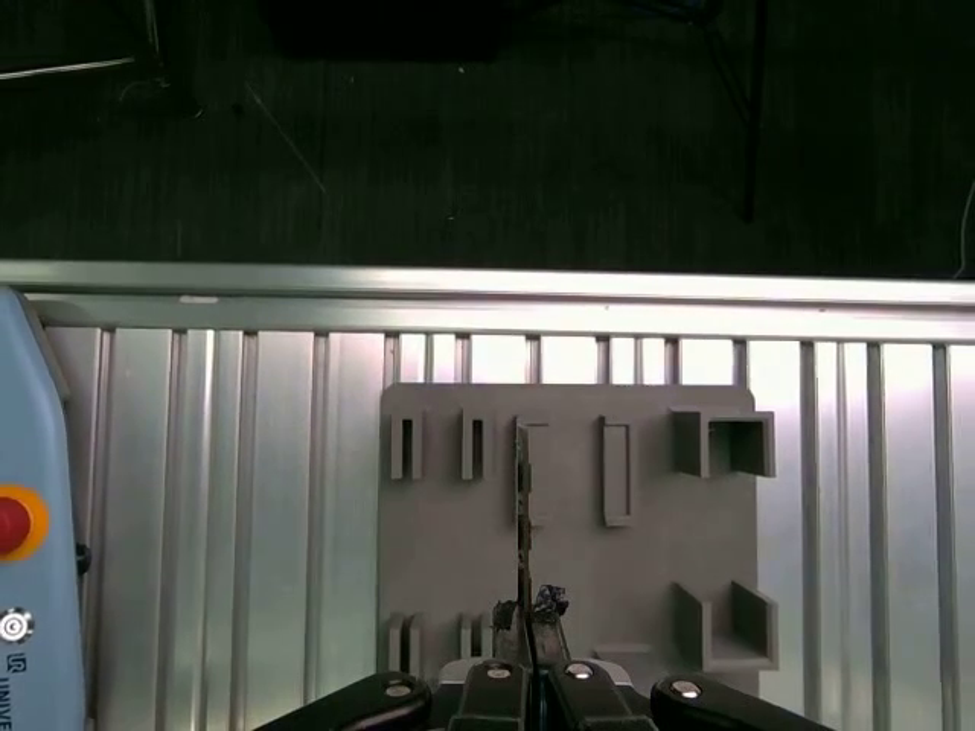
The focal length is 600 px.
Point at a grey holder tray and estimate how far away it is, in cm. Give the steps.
Position in the image: (645, 471)
Endpoints: (379, 535), (756, 538)
Size in pixels = √((756 - 379)² + (538 - 535)²) = 377 px
Real size ≈ 20.7 cm
Distance from the camera = focal length × real size / size in pixels = 600 × 20.7 / 377 = 32.9 cm
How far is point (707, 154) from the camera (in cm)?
118.3
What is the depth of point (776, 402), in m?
0.343
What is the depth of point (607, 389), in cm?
33.3
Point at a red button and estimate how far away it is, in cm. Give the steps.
Position in the image: (15, 517)
Endpoints: (15, 500), (15, 550)
Size in pixels = 550 - 500 = 50 px
Real size ≈ 2.4 cm
Distance from the camera = focal length × real size / size in pixels = 600 × 2.4 / 50 = 28.8 cm
